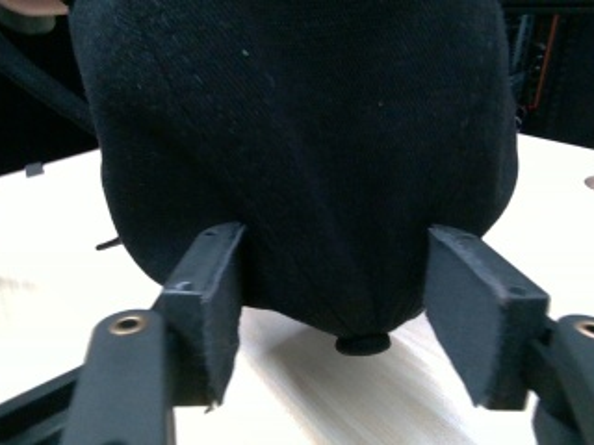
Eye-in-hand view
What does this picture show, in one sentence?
A dark fabric item, which looks like a cap with a button on its crown, is between the jaws of a gripper above a pale surface.
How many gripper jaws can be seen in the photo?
Two gripper jaws can be seen.
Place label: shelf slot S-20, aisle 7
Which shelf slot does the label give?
The label gives shelf slot S-20.
How far into the scene is the surface at column 492, row 212, counting from the camera? Answer in mm.
118
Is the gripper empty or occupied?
Occupied
